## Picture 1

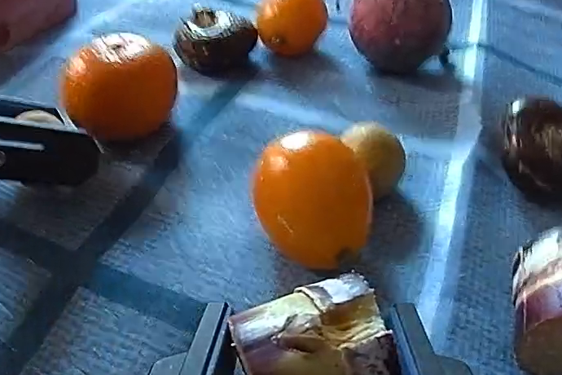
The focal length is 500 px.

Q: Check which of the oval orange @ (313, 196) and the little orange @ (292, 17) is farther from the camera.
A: The little orange.
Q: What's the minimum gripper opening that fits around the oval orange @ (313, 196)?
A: Roughly 3.4 centimetres.
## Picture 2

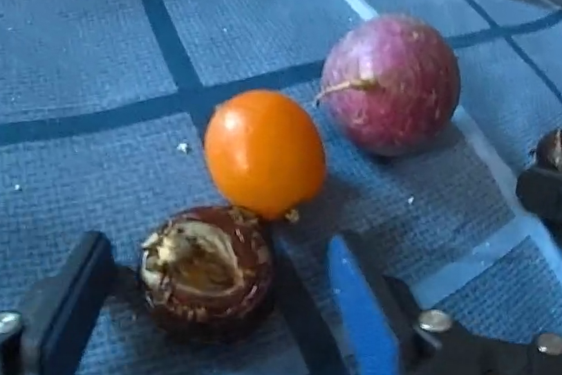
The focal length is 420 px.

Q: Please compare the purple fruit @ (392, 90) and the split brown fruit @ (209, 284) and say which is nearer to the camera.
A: The split brown fruit.
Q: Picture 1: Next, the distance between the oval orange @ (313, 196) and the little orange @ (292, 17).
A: Roughly 13.0 centimetres.
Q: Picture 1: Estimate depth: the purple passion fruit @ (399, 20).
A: Roughly 21.4 centimetres.
